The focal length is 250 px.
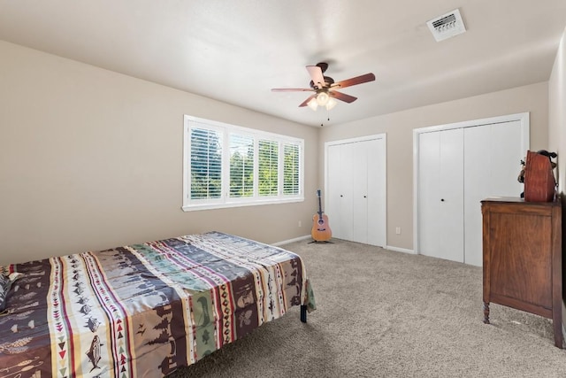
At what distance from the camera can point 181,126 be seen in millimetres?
3396

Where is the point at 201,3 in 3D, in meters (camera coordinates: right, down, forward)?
(-0.59, -1.32, 1.76)

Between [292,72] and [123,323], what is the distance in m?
2.71

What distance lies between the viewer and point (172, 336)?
139 centimetres

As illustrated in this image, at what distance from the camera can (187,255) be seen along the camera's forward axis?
7.55 feet

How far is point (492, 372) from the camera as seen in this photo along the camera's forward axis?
1.59 m

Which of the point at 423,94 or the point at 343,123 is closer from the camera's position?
the point at 423,94

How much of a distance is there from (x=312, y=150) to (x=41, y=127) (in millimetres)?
4349

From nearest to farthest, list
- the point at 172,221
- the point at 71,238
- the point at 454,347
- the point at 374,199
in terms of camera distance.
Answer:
the point at 454,347 < the point at 71,238 < the point at 172,221 < the point at 374,199

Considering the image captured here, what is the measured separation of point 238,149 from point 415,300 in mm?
3200

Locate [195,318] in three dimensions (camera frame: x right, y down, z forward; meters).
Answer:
(-0.54, 0.79, 1.51)

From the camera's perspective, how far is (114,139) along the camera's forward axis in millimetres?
2826

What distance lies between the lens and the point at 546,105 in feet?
10.2

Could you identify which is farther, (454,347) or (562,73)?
(562,73)

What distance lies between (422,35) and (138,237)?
3.67 m

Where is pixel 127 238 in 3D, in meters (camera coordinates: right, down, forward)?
(-1.86, 0.59, 2.94)

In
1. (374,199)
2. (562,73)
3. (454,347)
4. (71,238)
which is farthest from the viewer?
(374,199)

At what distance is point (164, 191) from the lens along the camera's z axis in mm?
3236

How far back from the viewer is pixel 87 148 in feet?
8.73

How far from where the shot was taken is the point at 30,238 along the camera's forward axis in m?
2.37

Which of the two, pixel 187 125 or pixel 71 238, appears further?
pixel 187 125

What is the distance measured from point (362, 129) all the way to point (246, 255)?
3.72 m

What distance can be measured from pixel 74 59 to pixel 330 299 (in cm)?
368
